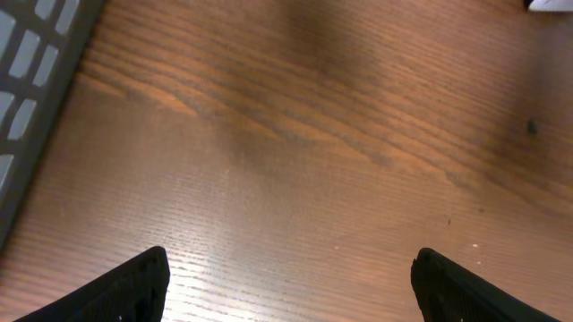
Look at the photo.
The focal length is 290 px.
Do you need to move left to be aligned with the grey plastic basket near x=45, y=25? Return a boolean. true
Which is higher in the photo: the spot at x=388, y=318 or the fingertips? the fingertips
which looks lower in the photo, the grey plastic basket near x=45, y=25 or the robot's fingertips the robot's fingertips
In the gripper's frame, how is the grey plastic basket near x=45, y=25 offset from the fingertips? 0.140 m to the left, 0.070 m up and 0.112 m forward
